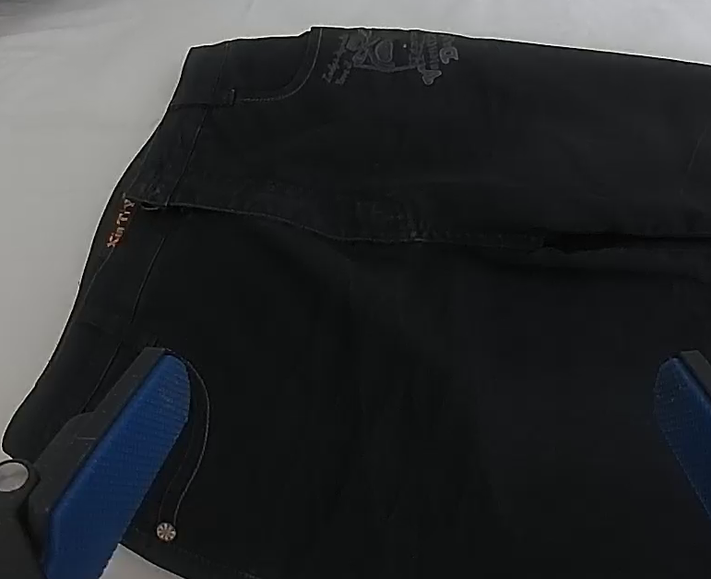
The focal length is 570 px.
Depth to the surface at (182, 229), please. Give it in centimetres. 30.6 centimeters.
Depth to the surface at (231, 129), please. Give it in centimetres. 34.2 centimeters.
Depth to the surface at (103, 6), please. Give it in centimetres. 61.2 centimeters.
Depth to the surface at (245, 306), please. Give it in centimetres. 28.5 centimeters.
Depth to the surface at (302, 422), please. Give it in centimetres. 26.1 centimeters.
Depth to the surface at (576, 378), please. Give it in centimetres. 28.5 centimeters.
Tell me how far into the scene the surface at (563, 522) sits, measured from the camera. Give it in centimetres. 24.7 centimeters.
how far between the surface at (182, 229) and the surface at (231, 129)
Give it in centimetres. 7.8 centimeters.
